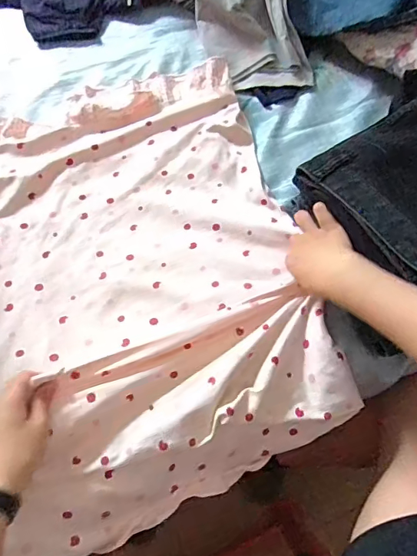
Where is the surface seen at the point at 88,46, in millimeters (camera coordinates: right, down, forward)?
(-195, -379, 714)

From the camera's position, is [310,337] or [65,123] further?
[65,123]

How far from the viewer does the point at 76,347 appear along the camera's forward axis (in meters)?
0.507

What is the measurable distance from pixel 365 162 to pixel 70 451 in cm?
44.0

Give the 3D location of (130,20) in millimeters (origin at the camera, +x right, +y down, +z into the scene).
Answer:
(-133, -438, 741)

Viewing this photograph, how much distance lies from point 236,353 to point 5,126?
45.5cm

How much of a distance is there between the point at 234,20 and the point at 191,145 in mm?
238

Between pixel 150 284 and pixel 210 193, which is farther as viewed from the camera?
pixel 210 193

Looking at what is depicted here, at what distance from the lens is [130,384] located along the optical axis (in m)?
0.481

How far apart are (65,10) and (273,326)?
61.8 centimetres

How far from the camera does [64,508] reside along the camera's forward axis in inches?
17.87

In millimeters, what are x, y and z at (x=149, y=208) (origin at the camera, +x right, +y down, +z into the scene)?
(-78, -91, 585)

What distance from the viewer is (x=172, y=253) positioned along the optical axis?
1.832ft

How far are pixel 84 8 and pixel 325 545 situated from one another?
976 mm

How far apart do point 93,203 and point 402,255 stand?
1.243 ft

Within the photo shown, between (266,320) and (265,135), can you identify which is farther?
(265,135)

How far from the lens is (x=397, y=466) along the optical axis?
52.8cm

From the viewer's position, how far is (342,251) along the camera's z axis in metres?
0.444

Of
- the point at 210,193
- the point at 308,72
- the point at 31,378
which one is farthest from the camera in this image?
the point at 308,72

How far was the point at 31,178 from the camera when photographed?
1.941 feet

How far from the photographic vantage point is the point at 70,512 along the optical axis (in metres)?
0.455

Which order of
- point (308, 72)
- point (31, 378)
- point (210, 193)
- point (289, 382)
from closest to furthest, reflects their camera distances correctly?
point (31, 378), point (289, 382), point (210, 193), point (308, 72)

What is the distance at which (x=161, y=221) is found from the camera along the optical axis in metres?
0.579
